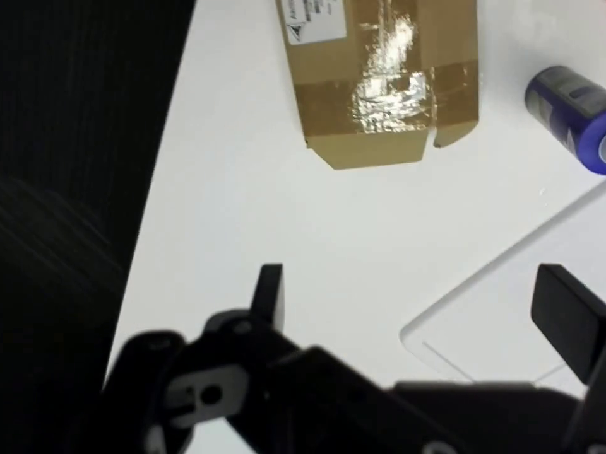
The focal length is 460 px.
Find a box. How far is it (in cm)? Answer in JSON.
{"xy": [382, 52], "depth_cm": 37.8}
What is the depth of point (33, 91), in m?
1.22
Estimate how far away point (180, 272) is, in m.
0.59
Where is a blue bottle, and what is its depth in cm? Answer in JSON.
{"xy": [601, 127], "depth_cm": 31.2}
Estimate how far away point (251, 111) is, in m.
0.47
